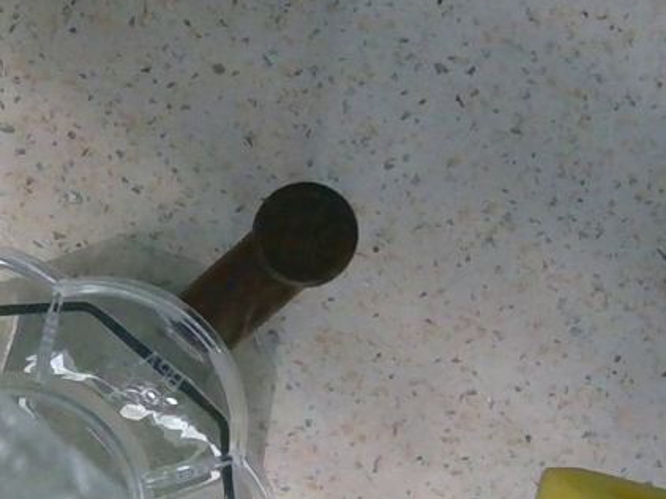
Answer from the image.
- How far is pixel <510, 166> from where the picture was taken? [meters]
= 0.208
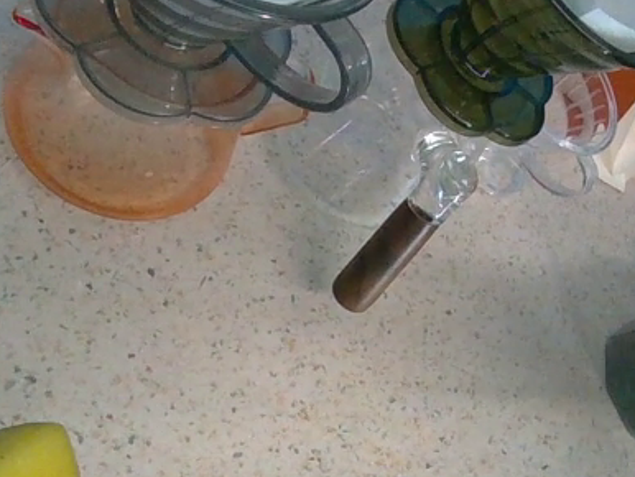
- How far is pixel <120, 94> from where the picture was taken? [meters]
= 0.228
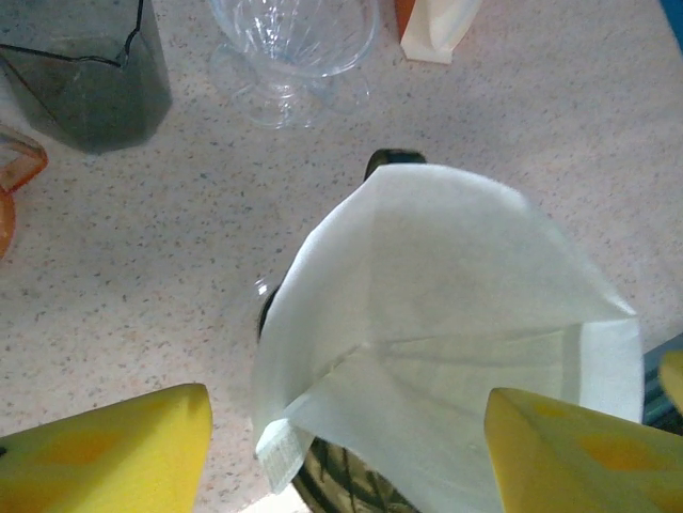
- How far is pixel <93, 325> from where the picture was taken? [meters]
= 0.254
